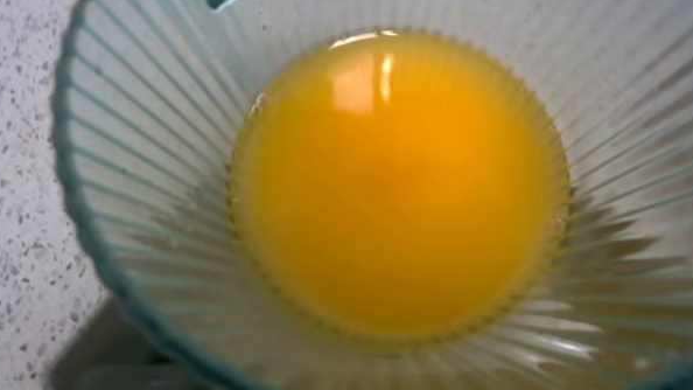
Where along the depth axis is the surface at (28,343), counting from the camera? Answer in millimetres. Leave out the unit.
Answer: 139
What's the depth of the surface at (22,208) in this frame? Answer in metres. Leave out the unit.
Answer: 0.157
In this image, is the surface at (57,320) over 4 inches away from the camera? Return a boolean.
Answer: true
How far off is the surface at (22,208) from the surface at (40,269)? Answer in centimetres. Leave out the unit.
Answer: 2.9
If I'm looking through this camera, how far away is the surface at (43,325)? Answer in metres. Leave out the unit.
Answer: 0.140
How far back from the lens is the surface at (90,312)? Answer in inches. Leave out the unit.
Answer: 5.5
